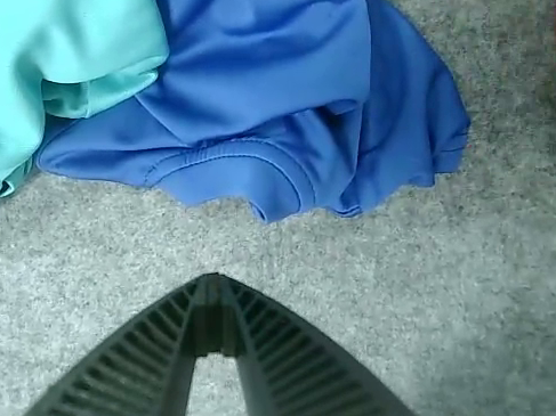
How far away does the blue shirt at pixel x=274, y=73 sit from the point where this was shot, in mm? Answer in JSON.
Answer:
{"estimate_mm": 203}
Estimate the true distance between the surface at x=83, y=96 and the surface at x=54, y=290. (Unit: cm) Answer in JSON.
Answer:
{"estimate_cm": 10.6}
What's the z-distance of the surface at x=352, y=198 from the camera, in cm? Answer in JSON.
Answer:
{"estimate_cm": 22.6}
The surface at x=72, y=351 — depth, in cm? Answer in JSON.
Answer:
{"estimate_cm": 27.2}
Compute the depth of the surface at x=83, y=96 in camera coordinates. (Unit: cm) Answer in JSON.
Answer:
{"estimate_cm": 23.6}
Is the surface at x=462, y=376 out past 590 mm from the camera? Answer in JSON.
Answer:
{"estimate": false}
